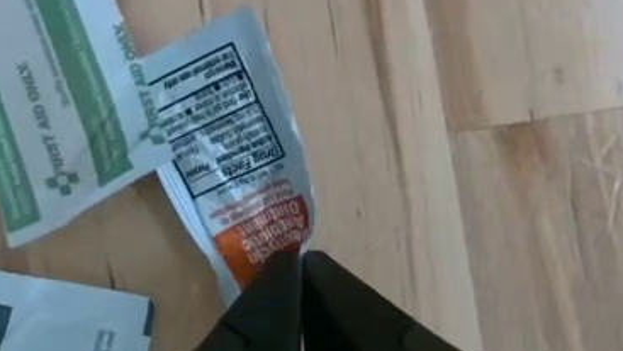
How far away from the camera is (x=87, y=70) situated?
0.085 meters

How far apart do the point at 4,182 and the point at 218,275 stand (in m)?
0.038

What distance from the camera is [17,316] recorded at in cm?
8.4

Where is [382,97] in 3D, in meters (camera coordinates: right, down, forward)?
(0.011, -0.013, 0.092)

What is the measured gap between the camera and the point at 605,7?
97mm

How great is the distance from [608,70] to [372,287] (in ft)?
0.177

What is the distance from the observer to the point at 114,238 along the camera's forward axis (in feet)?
0.287

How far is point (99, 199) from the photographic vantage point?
8.6 centimetres

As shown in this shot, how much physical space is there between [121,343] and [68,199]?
25mm

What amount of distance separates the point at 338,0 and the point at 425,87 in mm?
20

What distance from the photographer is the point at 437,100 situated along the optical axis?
0.307ft

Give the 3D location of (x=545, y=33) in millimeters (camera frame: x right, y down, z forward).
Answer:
(39, -24, 96)

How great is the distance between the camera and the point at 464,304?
0.094 meters

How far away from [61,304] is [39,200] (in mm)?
17

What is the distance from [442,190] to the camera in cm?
9.4

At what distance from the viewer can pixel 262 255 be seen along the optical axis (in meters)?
0.090

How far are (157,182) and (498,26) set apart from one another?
0.204 feet

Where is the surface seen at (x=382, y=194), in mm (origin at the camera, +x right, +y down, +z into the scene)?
(11, 3, 92)
